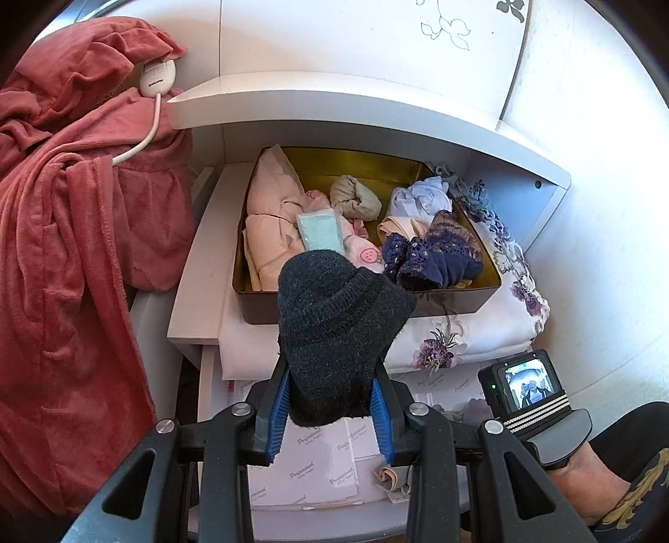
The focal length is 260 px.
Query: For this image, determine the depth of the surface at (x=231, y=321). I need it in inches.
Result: 9.2
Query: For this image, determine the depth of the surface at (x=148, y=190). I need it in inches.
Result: 8.0
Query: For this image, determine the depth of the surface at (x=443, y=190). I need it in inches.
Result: 12.1
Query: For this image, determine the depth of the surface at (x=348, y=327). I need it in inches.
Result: 3.9
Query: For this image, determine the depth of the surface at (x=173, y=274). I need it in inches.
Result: 10.8
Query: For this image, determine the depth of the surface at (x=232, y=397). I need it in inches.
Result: 11.2
